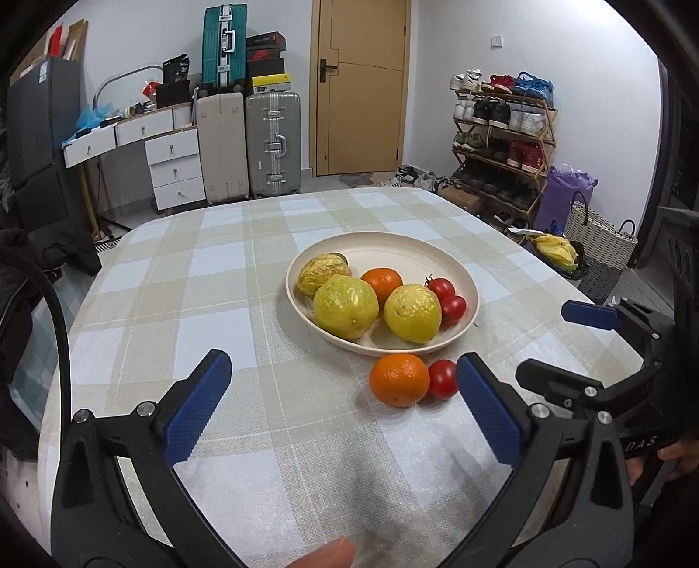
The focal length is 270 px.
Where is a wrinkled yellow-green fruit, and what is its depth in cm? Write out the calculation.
Pixel: (345, 304)
Opposite edges: (318, 289), (372, 323)
Apparent size = √((372 − 318)² + (323 − 289)²) = 64 px
Physical size ≈ 6.1 cm
Distance = focal length × physical size / apparent size = 270 × 6.1 / 64 = 25.7 cm
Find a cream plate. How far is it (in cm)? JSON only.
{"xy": [416, 259], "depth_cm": 39.3}
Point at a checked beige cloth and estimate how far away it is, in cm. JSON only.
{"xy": [299, 460], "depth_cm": 17.0}
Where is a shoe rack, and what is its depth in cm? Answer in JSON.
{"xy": [545, 140], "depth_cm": 132.4}
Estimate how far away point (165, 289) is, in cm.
32.7
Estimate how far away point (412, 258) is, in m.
0.396
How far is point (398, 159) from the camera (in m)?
3.537
